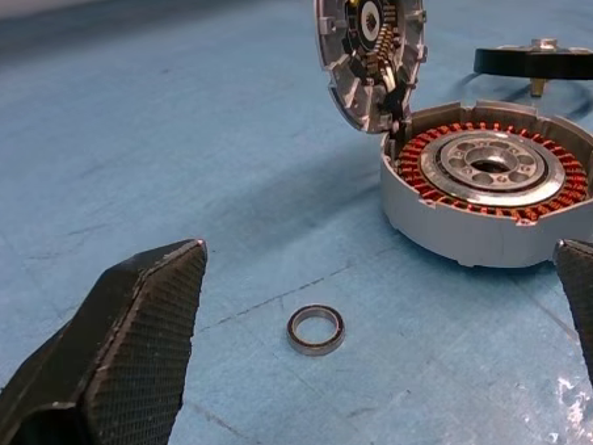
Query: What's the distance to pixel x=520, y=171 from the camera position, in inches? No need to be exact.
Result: 8 inches
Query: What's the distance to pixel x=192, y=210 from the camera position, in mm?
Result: 251 millimeters
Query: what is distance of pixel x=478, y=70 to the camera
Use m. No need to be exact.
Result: 0.32 meters
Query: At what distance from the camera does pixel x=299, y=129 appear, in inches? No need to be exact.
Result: 12 inches
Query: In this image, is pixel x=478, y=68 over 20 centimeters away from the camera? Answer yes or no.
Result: yes
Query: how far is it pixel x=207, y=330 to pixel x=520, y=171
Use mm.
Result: 141 millimeters
